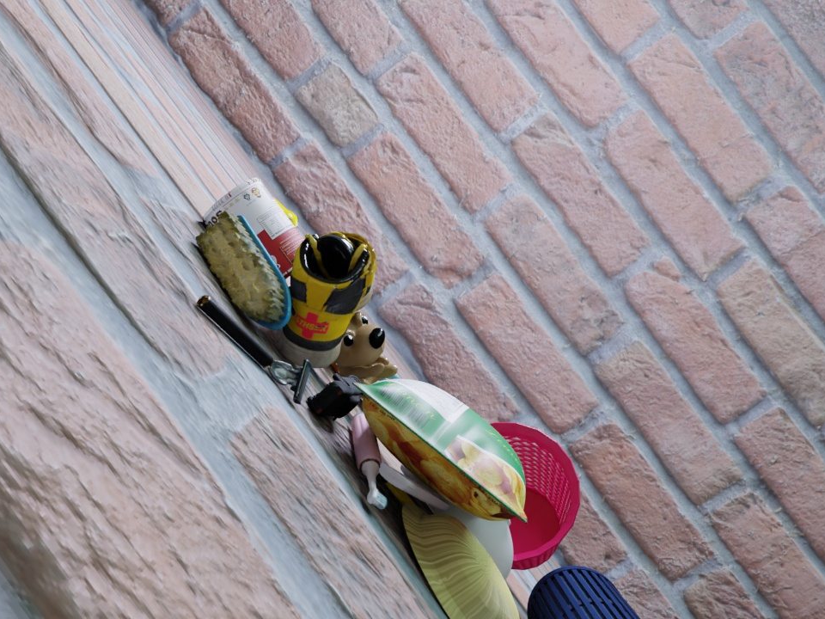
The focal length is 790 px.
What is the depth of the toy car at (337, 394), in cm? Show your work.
Edges: (315, 415), (358, 379)
Physical span across the line of sight: about 5.8 cm
Apparent span = sqrt((358 - 315)^2 + (415 - 379)^2) = 56 px
Depth = focal length * physical span / apparent span = 790 * 5.8 / 56 = 81.8 cm
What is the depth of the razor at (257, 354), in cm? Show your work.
Edges: (203, 295), (304, 395)
Physical span across the line of sight: about 12.3 cm
Apparent span = sqrt((304 - 203)^2 + (395 - 295)^2) = 142 px
Depth = focal length * physical span / apparent span = 790 * 12.3 / 142 = 68.4 cm
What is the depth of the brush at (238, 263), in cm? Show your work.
Edges: (212, 220), (284, 326)
Physical span across the line of sight: about 13.2 cm
Apparent span = sqrt((284 - 212)^2 + (326 - 220)^2) = 128 px
Depth = focal length * physical span / apparent span = 790 * 13.2 / 128 = 81.5 cm
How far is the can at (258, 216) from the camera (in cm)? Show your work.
Edges: (206, 210), (291, 268)
Physical span across the line of sight: about 12.4 cm
Apparent span = sqrt((291 - 206)^2 + (268 - 210)^2) = 103 px
Depth = focal length * physical span / apparent span = 790 * 12.4 / 103 = 95.1 cm
